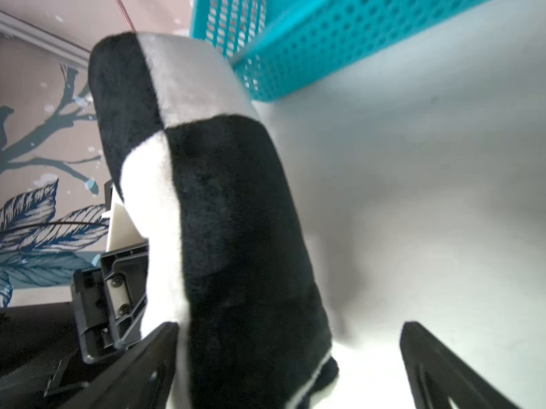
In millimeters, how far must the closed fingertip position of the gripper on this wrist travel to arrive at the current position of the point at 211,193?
67

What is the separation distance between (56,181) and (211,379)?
74.7cm

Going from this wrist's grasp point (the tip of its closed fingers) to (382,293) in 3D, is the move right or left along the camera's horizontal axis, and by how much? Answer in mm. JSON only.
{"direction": "right", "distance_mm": 83}

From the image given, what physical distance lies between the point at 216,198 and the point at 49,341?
0.210m

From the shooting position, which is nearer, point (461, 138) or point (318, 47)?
point (461, 138)

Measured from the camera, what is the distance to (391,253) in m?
0.181

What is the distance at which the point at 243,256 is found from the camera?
10.7cm

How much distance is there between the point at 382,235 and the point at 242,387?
148 millimetres

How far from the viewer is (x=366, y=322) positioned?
190 millimetres

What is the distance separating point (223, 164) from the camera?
0.115 metres

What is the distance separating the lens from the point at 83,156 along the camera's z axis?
64.4cm

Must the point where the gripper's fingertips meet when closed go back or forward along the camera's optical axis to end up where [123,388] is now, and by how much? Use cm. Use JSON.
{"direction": "back", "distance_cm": 2.7}

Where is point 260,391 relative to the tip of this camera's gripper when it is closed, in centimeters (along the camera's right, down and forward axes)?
(-1.2, 2.3, 0.2)

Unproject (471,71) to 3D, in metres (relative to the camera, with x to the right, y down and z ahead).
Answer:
(0.145, -0.091, 0.157)

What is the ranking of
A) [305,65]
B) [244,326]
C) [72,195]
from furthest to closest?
1. [72,195]
2. [305,65]
3. [244,326]

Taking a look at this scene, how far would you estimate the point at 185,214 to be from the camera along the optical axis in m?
0.108

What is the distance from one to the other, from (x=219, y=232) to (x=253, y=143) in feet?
0.161

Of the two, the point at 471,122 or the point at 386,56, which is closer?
the point at 471,122

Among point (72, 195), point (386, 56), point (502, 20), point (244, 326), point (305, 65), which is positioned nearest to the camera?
point (244, 326)

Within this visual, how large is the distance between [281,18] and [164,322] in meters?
0.210

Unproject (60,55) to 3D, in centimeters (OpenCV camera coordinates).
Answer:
(-51.8, -34.0, 59.4)

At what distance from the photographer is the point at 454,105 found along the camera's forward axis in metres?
0.162

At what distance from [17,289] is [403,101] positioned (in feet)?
2.880

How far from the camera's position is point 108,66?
0.414 feet

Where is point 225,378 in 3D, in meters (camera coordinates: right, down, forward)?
(-0.019, 0.066, 0.095)

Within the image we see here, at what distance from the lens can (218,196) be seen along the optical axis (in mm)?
109

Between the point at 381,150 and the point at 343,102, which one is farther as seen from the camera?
the point at 343,102
